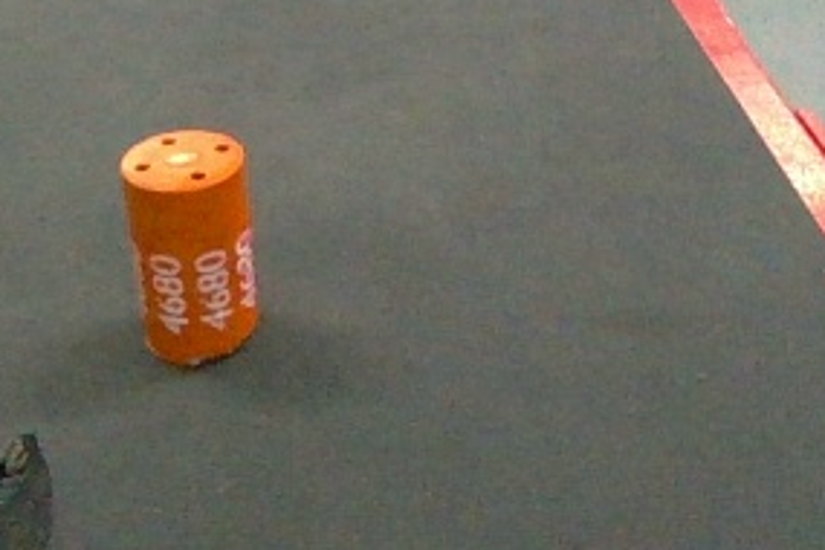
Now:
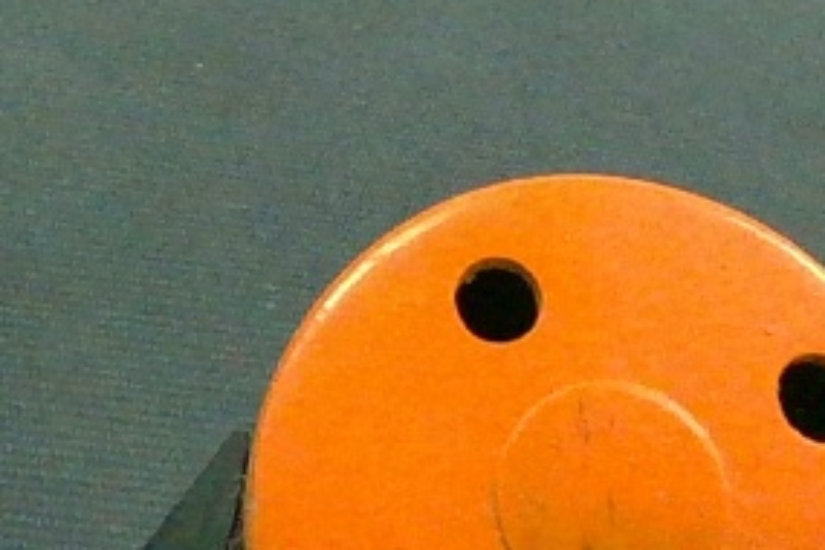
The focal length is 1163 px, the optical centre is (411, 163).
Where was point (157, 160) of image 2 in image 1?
[139, 411]
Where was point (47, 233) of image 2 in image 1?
[65, 466]
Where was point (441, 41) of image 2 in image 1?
[337, 309]
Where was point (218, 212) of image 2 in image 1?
[183, 437]
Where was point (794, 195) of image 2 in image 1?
[600, 367]
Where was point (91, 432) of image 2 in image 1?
out of view
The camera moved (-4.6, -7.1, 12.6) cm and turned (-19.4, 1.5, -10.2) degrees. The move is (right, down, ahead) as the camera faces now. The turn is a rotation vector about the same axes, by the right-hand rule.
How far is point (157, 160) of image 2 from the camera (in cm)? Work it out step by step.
Same point in image 1: (139, 411)
Lens distortion: small
Corrected for the turn = (139, 411) rotated by (19.4, -1.5, 10.2) degrees = (104, -40)
Shift in y = -40 − 160 = -200 px
Pixels from centre = -40 − 163 = -203 px
Depth = (focal length × move down − pixels from centre × move ahead) ÷ shift = (1163 × (-7.1) − (-203) × 12.6) ÷ (-200) = (-8257.3 − (-2557.8)) ÷ (-200) = -5699.5 ÷ (-200) = 28.5 cm
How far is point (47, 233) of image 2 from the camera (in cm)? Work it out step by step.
Same point in image 1: (65, 466)
Lens distortion: small
Corrected for the turn = (65, 466) rotated by (19.4, -1.5, 10.2) degrees = (26, 1)
Shift in y = 1 − 233 = -232 px
Pixels from centre = 1 − 163 = -162 px
Depth = (focal length × move down − pixels from centre × move ahead) ÷ shift = (1163 × (-7.1) − (-162) × 12.6) ÷ (-232) = (-8257.3 − (-2041.2)) ÷ (-232) = -6216.1 ÷ (-232) = 26.8 cm
